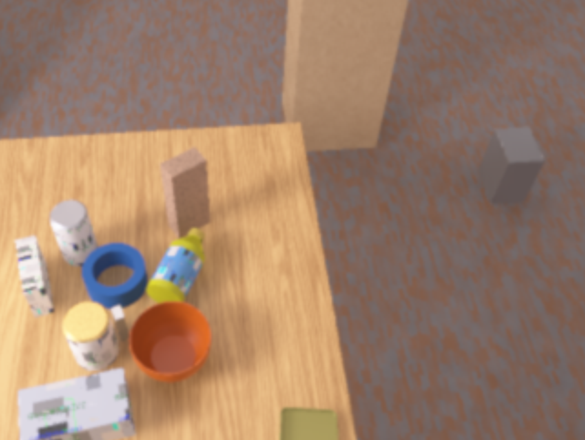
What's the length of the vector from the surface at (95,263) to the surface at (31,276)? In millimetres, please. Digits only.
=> 117
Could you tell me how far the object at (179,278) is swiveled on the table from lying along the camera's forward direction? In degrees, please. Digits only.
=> 15
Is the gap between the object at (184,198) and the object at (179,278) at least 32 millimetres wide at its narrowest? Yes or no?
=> no
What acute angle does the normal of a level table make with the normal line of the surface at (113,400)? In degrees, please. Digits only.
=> 0
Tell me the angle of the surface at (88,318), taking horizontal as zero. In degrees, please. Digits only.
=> 0
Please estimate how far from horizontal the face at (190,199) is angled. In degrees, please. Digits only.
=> 90
